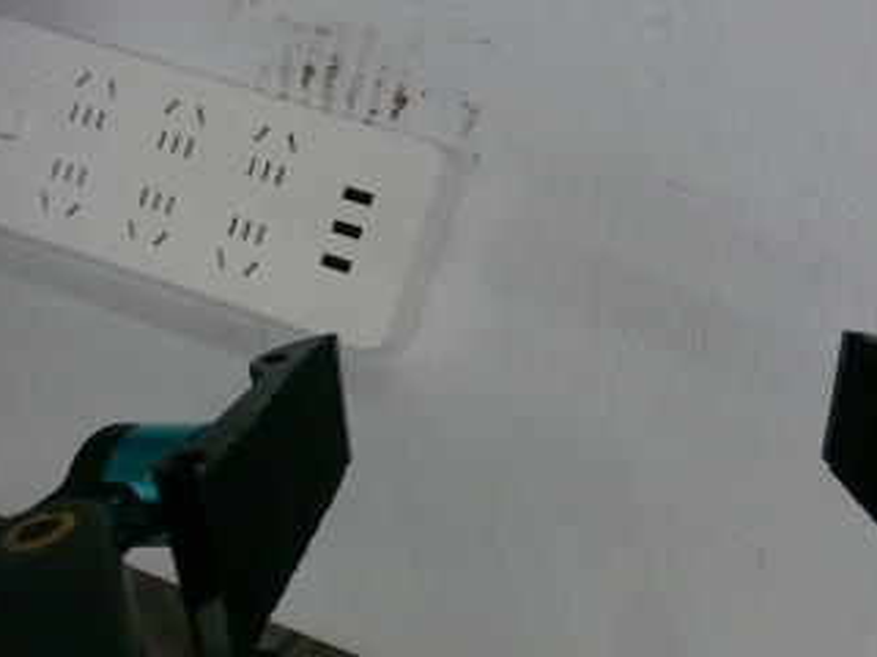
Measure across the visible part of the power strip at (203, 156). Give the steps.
Real span ≈ 8.4 cm
Opposite edges: (162, 281), (227, 86)
Span in the image = √((227 − 162)² + (281 − 86)²) = 206 px
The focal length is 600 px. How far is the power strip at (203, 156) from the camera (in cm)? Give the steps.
Distance = focal length × real span / span in the image = 600 × 8.4 / 206 = 24.5 cm
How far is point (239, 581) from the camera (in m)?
0.068
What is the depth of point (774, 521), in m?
0.243
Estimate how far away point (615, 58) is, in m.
0.256
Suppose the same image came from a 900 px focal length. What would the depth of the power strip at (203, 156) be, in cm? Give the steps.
Distance = focal length × real span / span in the image = 900 × 8.4 / 206 = 36.7 cm
